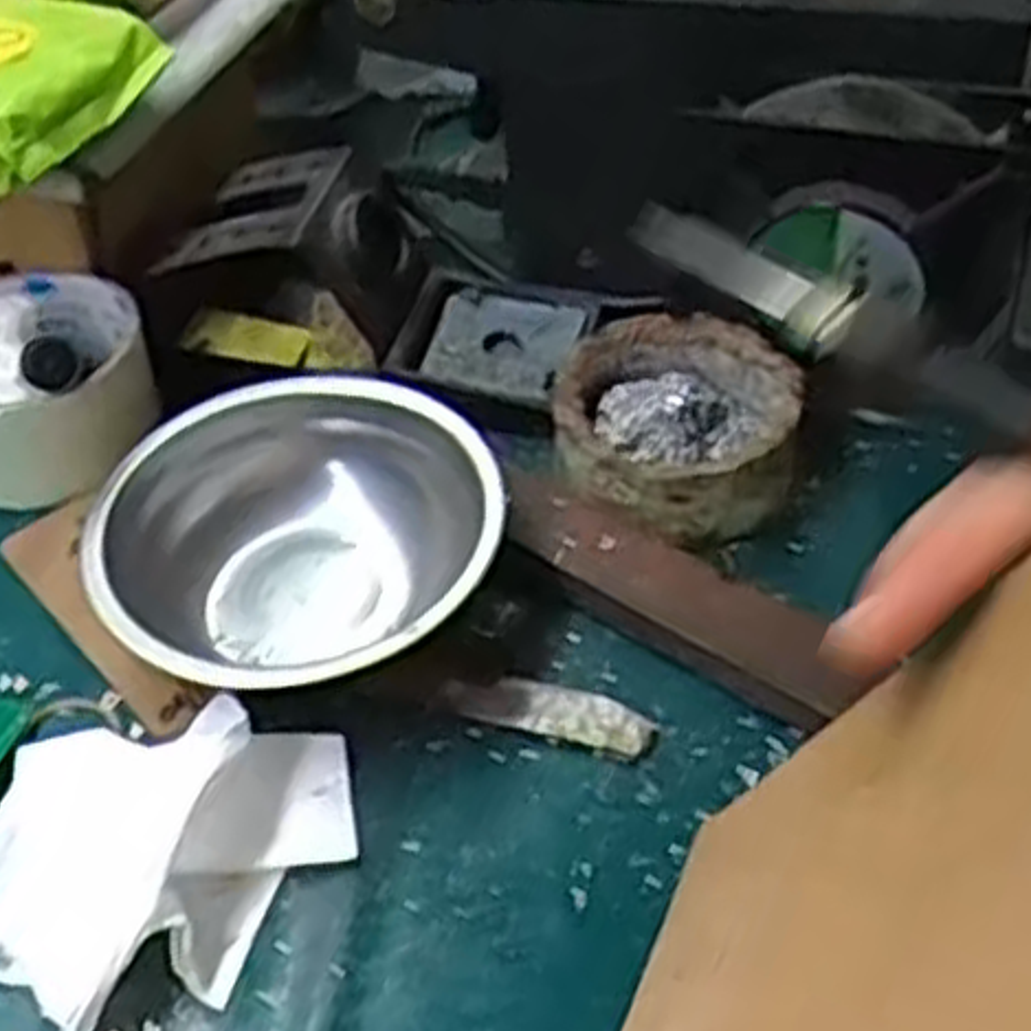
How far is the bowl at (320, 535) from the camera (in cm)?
45.9
